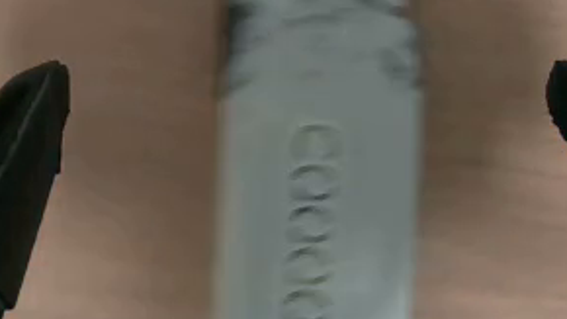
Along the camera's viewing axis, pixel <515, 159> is 173mm out.
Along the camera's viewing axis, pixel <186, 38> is 169mm out.
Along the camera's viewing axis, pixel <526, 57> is 173mm out.
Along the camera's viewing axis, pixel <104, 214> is 169mm out.
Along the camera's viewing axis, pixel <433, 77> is 171mm out.
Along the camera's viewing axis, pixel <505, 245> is 173mm out.
